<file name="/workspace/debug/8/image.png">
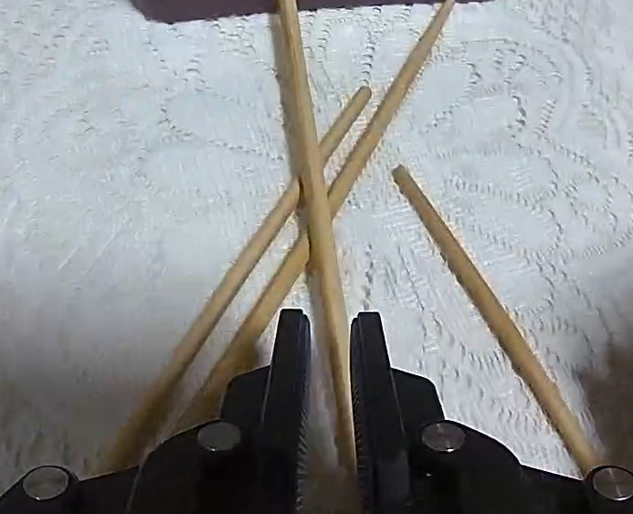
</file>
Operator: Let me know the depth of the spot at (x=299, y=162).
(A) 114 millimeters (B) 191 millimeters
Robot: B
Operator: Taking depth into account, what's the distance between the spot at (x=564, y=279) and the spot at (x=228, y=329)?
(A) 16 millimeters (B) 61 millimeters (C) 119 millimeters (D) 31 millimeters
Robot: C
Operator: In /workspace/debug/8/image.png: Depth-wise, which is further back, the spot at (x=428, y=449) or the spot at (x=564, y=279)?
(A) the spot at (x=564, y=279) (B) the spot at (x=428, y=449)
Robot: A
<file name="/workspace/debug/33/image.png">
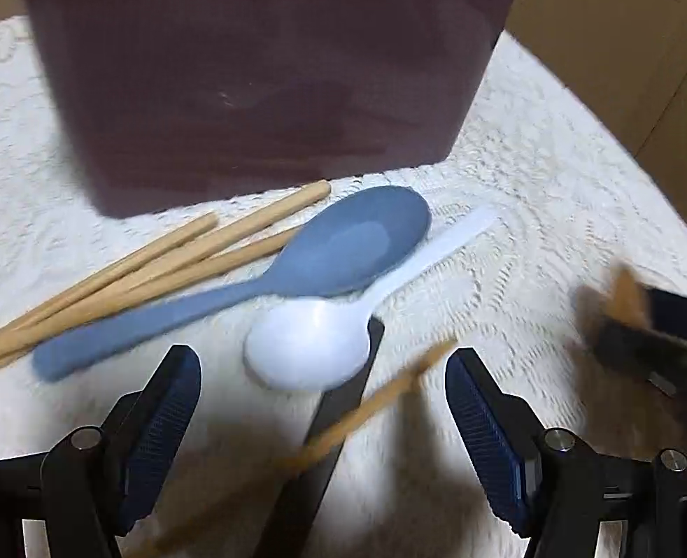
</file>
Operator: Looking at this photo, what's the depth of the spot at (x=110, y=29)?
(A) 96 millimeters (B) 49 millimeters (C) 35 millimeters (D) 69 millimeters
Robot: A
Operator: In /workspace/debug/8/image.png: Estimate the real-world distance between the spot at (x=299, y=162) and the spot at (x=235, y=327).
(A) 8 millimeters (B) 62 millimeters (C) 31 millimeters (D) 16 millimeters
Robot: B
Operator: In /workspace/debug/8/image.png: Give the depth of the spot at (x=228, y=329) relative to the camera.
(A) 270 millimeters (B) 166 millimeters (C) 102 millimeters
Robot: B
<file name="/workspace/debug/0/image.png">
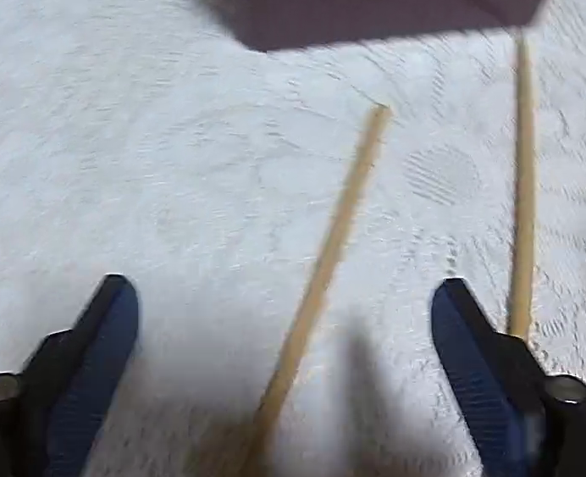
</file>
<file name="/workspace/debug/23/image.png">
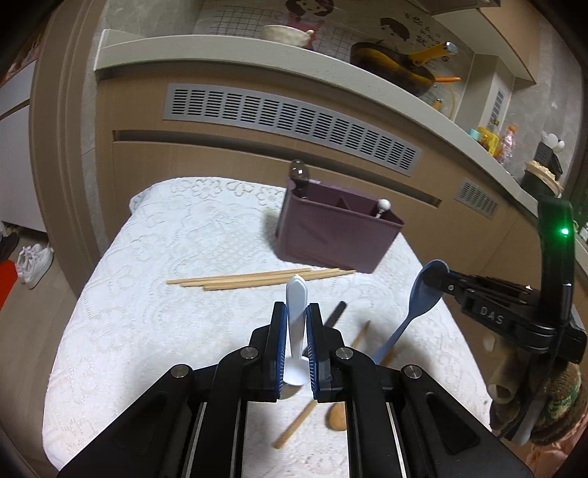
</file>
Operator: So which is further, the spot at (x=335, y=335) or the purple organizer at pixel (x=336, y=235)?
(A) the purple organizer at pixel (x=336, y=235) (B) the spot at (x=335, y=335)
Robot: A
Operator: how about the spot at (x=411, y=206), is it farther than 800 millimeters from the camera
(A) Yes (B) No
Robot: B
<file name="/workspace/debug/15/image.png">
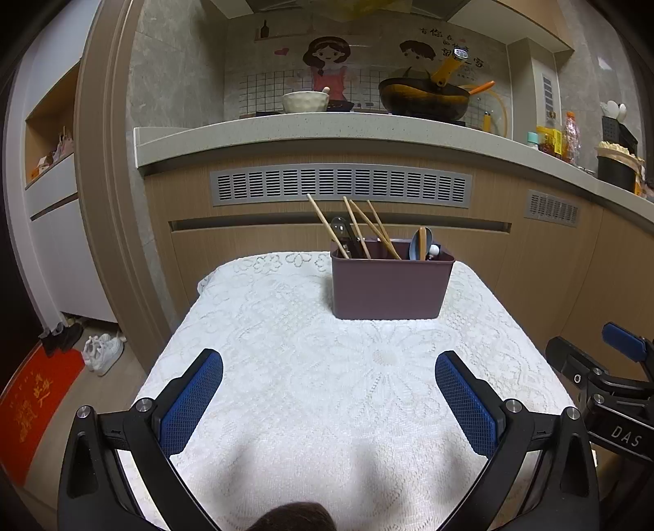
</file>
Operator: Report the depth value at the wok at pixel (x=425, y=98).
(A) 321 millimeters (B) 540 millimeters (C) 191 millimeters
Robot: B
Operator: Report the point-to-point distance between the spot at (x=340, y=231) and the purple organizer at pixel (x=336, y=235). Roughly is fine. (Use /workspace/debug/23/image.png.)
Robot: 8 millimeters
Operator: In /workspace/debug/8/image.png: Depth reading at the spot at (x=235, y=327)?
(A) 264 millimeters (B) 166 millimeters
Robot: B
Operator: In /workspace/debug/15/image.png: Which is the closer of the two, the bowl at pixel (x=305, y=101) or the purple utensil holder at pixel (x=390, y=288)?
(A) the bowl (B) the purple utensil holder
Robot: B
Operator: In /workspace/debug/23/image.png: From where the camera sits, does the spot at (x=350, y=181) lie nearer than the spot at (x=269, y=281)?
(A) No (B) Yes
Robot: A
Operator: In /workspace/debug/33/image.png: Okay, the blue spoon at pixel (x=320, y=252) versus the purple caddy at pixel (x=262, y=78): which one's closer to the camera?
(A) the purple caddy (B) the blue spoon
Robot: A
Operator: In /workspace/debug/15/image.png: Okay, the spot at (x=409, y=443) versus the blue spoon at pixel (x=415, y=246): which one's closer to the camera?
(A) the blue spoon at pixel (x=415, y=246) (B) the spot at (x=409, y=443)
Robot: B
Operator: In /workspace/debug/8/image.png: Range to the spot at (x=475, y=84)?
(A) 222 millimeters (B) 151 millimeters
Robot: A
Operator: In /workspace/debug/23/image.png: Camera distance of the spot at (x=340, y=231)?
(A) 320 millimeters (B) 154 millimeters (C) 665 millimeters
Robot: A
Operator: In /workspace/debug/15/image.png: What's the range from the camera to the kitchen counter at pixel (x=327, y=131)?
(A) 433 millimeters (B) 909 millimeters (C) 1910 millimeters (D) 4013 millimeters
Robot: A
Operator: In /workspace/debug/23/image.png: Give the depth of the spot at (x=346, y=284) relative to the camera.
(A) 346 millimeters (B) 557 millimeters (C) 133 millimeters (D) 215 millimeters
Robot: A
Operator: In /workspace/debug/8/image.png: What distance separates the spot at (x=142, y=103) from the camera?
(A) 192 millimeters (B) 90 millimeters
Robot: A
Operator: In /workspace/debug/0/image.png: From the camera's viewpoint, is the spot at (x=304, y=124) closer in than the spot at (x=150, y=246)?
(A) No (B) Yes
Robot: A
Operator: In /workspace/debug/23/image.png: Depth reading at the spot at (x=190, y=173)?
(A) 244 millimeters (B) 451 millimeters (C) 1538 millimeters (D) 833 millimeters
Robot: B
